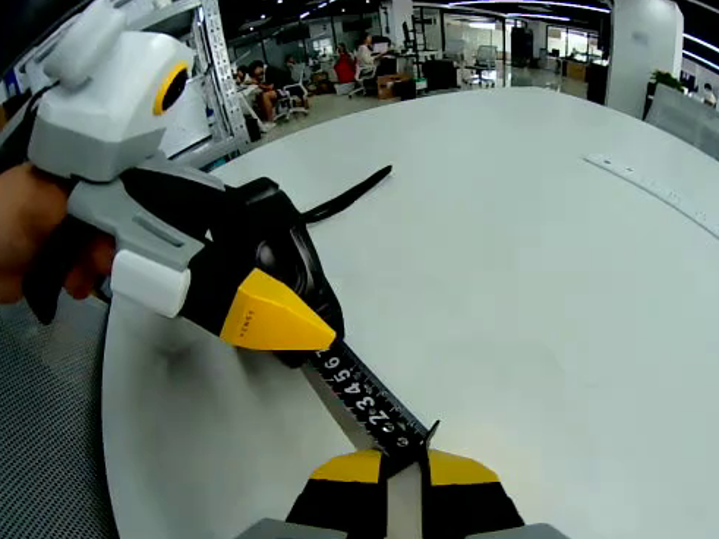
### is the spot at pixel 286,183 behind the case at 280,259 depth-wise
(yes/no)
Yes.

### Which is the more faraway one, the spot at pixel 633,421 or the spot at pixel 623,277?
The spot at pixel 623,277 lies farther out.

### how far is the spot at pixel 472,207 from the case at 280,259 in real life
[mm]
Somewhere around 176 mm.

